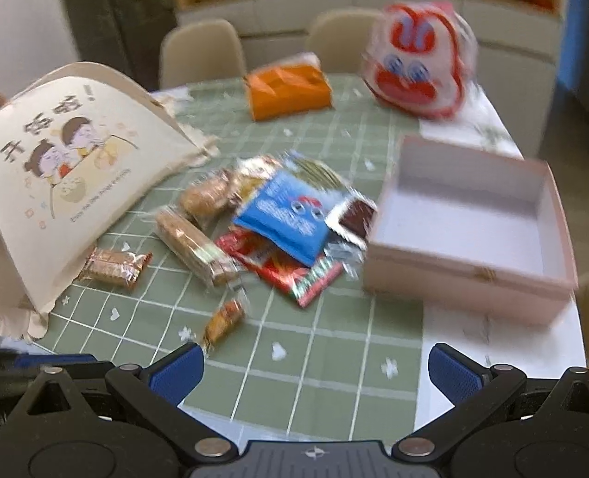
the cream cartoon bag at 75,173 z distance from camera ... 41.2cm
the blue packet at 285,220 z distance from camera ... 35.9cm
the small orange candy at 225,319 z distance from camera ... 30.4cm
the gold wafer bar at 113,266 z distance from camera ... 37.4cm
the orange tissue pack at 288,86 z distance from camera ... 58.6cm
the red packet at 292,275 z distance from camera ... 34.2cm
